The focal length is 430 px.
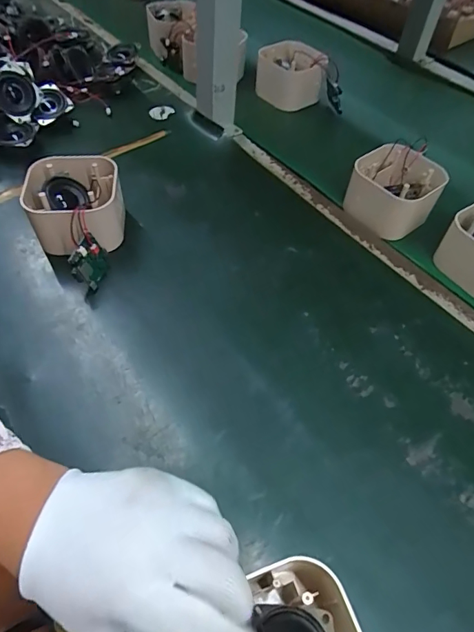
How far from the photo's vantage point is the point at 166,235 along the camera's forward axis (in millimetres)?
469

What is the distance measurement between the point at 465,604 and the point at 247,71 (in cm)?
75.1

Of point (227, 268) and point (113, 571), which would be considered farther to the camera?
point (227, 268)

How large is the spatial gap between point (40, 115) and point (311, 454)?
53.0 cm

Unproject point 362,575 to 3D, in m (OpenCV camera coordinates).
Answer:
(0.086, 0.178, 0.296)

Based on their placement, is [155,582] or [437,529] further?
[437,529]

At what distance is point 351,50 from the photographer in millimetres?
814

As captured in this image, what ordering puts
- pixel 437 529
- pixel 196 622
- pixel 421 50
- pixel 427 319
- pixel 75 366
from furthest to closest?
1. pixel 421 50
2. pixel 427 319
3. pixel 75 366
4. pixel 437 529
5. pixel 196 622

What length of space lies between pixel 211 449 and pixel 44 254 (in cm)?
26.8

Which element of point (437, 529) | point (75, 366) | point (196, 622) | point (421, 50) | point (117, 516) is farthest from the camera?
point (421, 50)

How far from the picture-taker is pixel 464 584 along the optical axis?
294 millimetres

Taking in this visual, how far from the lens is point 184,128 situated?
1.947 ft

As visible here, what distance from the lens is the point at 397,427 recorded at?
0.357 m

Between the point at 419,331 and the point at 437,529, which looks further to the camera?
the point at 419,331

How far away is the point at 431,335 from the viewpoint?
411 mm

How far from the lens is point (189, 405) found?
360 mm

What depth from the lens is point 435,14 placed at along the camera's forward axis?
0.732 m

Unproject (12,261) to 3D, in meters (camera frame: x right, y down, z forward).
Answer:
(-0.228, -0.055, 0.440)

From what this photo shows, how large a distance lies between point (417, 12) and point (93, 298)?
0.729 metres

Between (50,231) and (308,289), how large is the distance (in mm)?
263

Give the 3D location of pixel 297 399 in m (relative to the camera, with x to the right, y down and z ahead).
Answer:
(0.051, 0.072, 0.369)

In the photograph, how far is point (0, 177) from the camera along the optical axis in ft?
1.712

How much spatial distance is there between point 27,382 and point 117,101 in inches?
18.00
